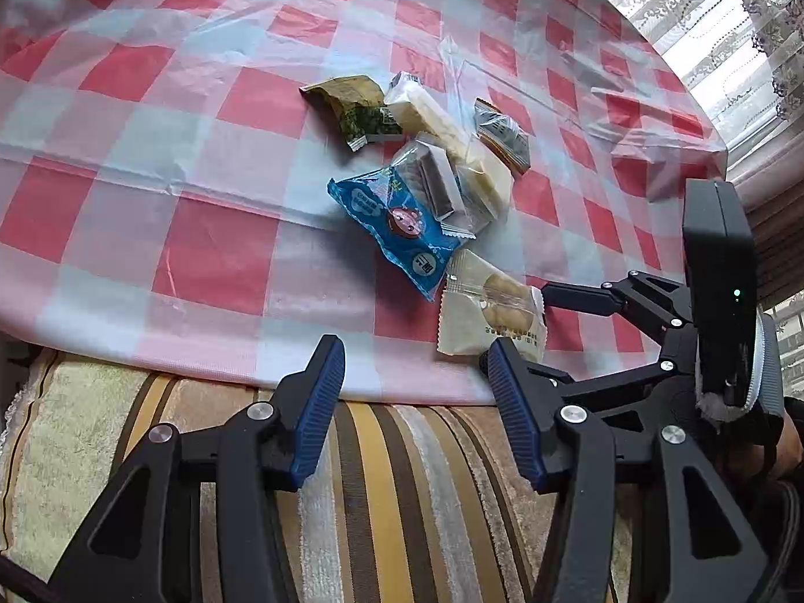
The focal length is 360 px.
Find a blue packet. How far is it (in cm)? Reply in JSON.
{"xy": [377, 201], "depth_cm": 18.4}
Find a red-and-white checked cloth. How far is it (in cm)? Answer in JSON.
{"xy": [146, 161], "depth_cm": 14.9}
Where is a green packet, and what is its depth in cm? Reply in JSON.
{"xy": [355, 99], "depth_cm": 20.8}
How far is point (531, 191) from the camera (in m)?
0.295
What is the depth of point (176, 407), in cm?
9.9
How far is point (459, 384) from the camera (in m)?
0.181
